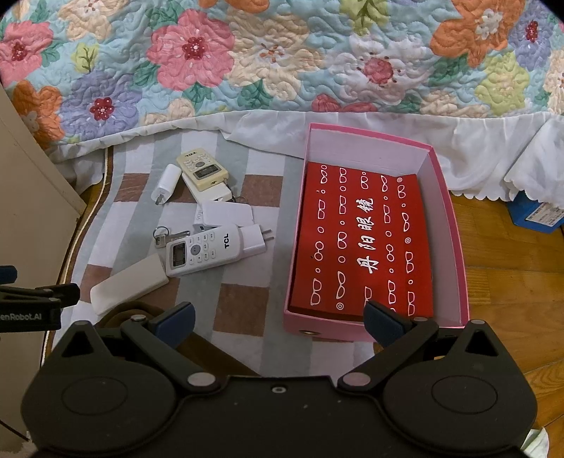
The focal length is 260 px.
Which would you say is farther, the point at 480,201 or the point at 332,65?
the point at 480,201

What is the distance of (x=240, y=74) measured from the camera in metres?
0.370

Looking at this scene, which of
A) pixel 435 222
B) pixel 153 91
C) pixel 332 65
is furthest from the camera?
pixel 153 91

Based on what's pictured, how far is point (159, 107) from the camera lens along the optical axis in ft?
1.322

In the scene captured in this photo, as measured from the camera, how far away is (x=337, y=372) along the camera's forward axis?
0.317 m

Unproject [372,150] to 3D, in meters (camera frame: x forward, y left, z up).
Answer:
(0.397, -0.156, 0.155)

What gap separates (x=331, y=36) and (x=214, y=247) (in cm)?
34.5

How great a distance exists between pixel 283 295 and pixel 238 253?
0.289 feet

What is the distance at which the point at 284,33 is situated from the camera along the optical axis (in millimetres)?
287

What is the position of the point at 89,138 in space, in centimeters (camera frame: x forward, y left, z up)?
(38.4, 37.0, 20.6)

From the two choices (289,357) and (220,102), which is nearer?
(289,357)

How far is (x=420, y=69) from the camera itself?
0.254 metres

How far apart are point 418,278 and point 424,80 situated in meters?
0.286

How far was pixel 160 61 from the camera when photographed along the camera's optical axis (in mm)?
351

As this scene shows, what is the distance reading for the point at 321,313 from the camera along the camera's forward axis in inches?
12.55

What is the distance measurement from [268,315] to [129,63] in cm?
48.9

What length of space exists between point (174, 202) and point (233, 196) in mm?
111

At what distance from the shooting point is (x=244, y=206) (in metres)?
0.420

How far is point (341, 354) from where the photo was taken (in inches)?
12.93

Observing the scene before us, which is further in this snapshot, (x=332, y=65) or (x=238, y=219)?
(x=238, y=219)

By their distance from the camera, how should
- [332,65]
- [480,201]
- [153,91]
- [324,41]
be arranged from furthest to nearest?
1. [480,201]
2. [153,91]
3. [332,65]
4. [324,41]

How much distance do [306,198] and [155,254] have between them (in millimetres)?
256

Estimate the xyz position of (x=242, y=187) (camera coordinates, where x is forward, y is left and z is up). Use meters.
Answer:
(0.463, 0.066, 0.102)
